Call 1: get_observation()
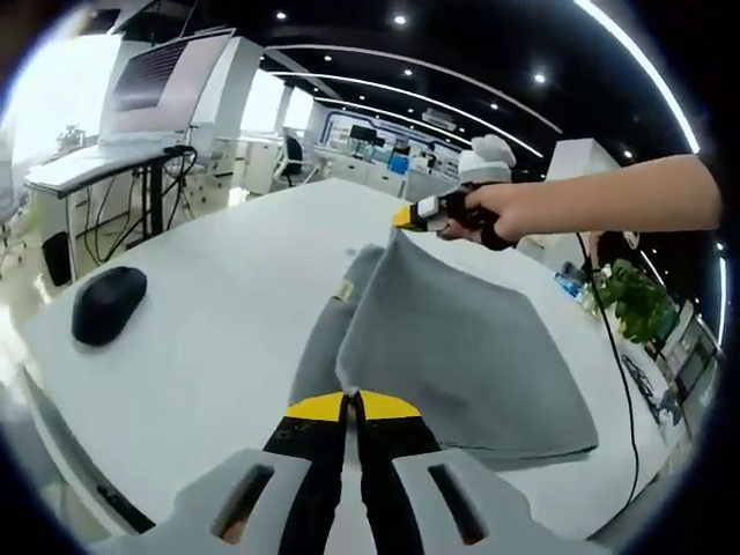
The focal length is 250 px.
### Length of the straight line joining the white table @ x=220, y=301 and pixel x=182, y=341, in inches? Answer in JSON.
{"result_in": 2.4}

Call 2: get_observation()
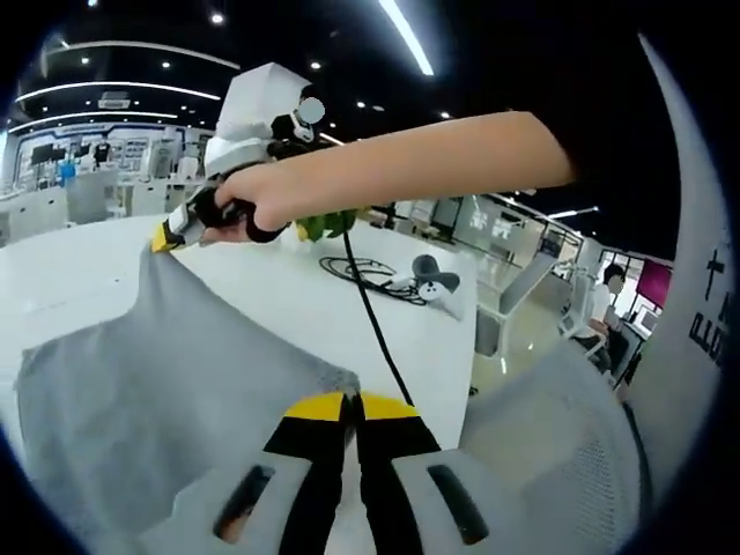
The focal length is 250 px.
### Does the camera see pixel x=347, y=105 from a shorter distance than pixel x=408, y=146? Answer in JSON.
{"result": false}

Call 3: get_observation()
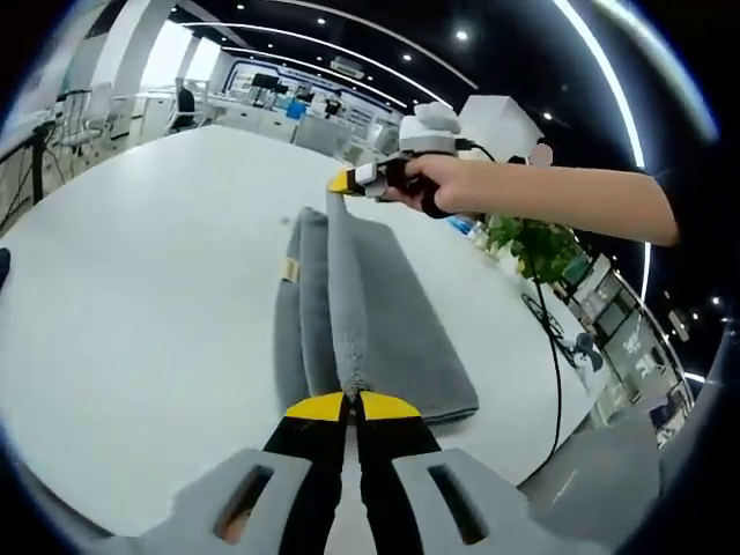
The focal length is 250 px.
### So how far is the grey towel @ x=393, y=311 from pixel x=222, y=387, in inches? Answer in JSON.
{"result_in": 7.7}

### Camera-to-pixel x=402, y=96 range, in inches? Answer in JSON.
{"result_in": 191.9}

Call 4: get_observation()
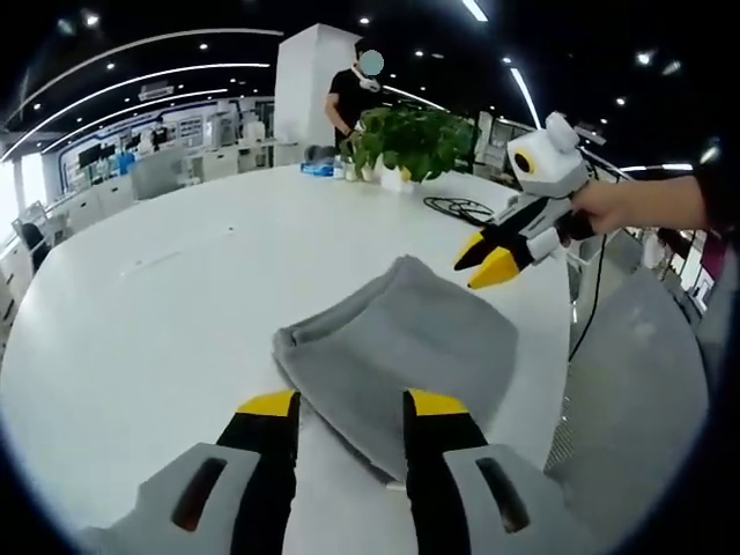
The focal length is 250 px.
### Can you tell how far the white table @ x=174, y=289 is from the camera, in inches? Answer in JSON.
{"result_in": 10.6}

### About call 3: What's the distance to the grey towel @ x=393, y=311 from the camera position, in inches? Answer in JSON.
{"result_in": 10.9}

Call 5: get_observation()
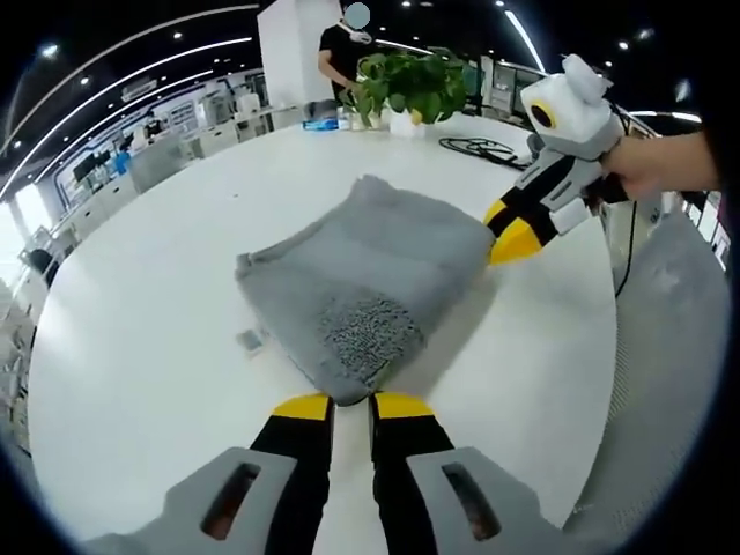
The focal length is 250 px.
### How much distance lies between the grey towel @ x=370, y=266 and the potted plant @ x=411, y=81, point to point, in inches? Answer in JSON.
{"result_in": 23.3}

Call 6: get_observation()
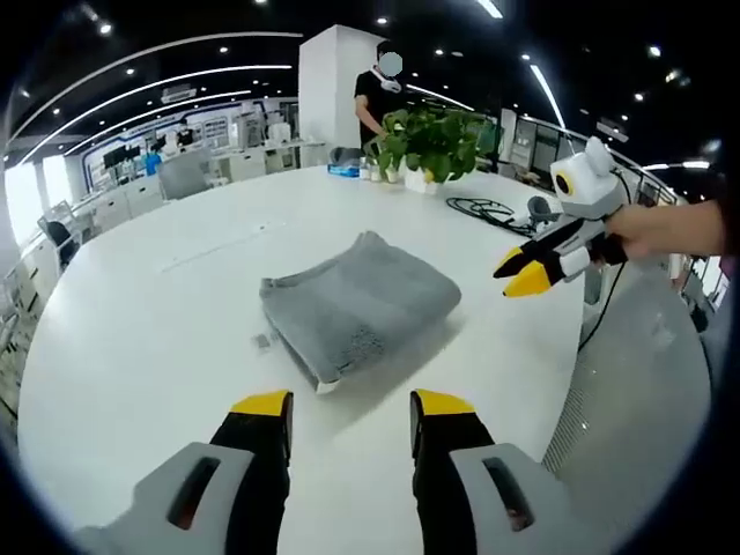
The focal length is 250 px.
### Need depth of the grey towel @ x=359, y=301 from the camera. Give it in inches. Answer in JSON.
{"result_in": 9.5}

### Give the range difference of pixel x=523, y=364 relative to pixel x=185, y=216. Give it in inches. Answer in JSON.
{"result_in": -13.9}

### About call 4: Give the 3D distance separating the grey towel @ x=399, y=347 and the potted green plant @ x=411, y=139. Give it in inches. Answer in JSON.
{"result_in": 23.8}

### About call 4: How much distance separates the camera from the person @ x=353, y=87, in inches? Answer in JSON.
{"result_in": 51.1}

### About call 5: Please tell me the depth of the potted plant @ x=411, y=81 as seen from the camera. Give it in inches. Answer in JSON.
{"result_in": 18.2}

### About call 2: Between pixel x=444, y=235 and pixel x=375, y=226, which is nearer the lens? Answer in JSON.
{"result": "pixel x=375, y=226"}

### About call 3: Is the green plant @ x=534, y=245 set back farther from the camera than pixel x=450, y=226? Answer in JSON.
{"result": false}

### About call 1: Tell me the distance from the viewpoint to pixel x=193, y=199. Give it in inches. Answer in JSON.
{"result_in": 89.4}

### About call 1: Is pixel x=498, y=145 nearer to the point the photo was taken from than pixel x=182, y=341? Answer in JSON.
{"result": false}

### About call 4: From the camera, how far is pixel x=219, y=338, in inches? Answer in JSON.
{"result_in": 8.7}

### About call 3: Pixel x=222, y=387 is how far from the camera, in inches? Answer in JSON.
{"result_in": 5.2}

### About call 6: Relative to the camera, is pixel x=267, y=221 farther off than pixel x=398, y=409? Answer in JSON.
{"result": true}

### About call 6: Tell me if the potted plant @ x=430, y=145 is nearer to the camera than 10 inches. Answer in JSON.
{"result": false}

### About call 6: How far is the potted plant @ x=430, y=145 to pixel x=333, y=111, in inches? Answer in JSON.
{"result_in": 109.3}

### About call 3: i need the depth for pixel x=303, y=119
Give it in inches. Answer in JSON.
{"result_in": 76.8}

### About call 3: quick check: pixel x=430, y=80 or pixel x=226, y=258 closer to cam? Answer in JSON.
{"result": "pixel x=226, y=258"}

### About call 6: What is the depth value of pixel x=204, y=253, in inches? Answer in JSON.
{"result_in": 15.7}

